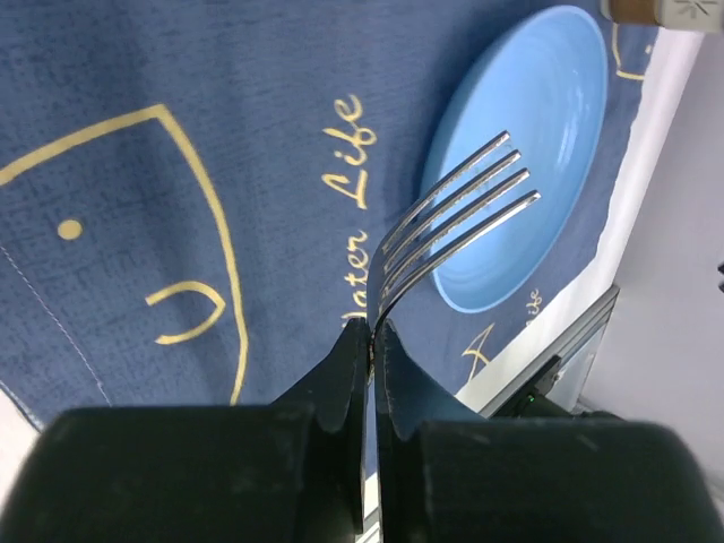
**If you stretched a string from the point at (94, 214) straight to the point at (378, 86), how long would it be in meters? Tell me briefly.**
Approximately 0.130 m.

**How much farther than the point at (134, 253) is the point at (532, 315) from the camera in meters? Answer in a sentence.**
That's about 0.326 m.

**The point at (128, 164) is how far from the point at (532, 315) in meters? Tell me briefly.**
~0.436 m

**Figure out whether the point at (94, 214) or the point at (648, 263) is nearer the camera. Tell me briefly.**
Going with the point at (94, 214).

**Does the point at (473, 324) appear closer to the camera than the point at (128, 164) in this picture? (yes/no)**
No

